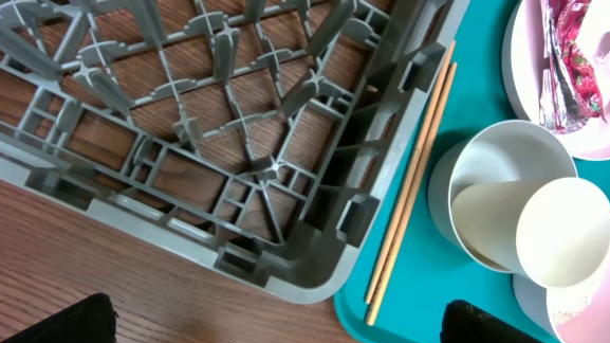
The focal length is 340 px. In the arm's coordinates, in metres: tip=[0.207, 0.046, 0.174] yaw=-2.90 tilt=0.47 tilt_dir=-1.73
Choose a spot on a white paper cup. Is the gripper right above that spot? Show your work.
White paper cup: pixel (565, 233)
Going straight down, the gripper lands at: (240, 243)
Gap right in the picture ~ 0.214 m
Gap up in the picture ~ 0.005 m
Picture right, in the arm's axes = (cos(yaw), sin(yaw)) = (cos(-2.90), sin(-2.90)) = (-0.971, -0.239)
Picture up, in the arm's axes = (-sin(yaw), cos(yaw)) = (0.239, -0.971)
Move = gap right * picture right + gap up * picture up = 0.214 * (-0.971, -0.239) + 0.005 * (0.239, -0.971) = (-0.207, -0.056) m
Target = tip + move = (0.207, 0.046) + (-0.207, -0.056) = (0.000, -0.010) m
Distance to move = sqrt((-0.207)**2 + (-0.056)**2) = 0.214 m
Lined up (within 0.02 m)? 0.214 >= 0.02, so no
